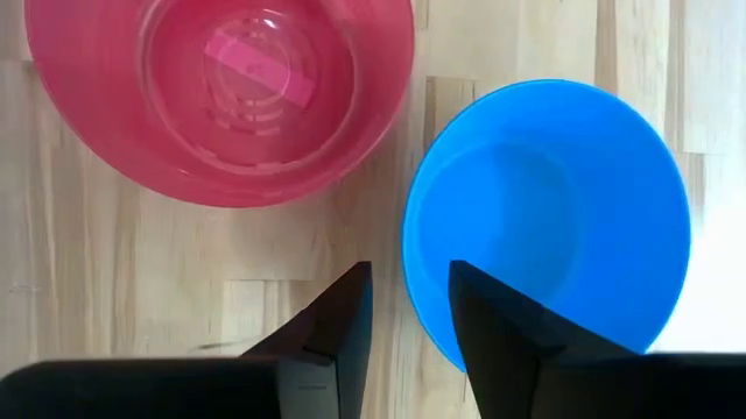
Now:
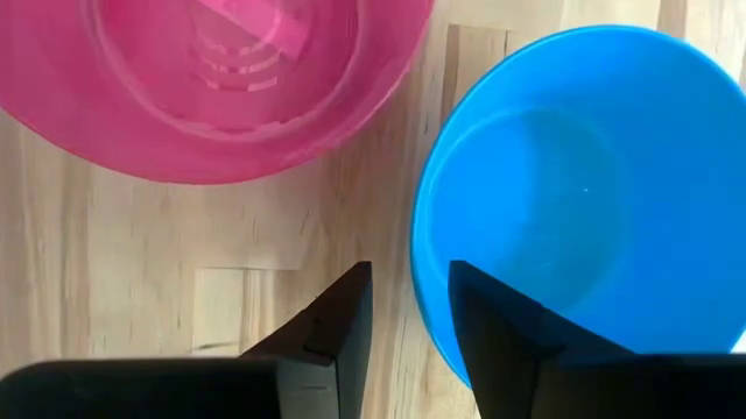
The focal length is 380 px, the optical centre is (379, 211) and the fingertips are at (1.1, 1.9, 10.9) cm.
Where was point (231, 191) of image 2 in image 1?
[252, 216]
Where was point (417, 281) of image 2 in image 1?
[408, 285]
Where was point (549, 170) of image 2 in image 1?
[516, 191]
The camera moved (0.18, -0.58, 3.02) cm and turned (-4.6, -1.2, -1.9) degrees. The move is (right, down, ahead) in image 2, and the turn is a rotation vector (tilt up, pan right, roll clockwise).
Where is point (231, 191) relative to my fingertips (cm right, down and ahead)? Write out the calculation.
Same point in image 1: (252, 216)
Lens distortion: small
Without the rotation = (252, 216) rotated by (4.6, 1.2, 1.9) degrees = (261, 181)
Parallax in x = 261 - 231 = 30 px
Pixels from centre = 261 - 379 = -118 px
Depth = (focal length * move right - pixels from centre * move ahead) / parallax = (380 * 0.18 - (-118) * 3.02) / 30 = (68.4 - (-356.36)) / 30 = 424.76 / 30 = 14.2 cm
Right of the camera = (x - centre x) * depth / focal length = (231 - 379) * 14.2 / 380 = -5.5 cm
Down from the camera = (y - centre y) * depth / focal length = (191 - 211) * 14.2 / 380 = -0.7 cm
Offset = (right, down, depth) - fingertips = (-5.5, -0.7, 14.2) - (1.1, 1.9, 10.9) = (-6.6, -2.6, 3.3) cm
Between the fingers? no
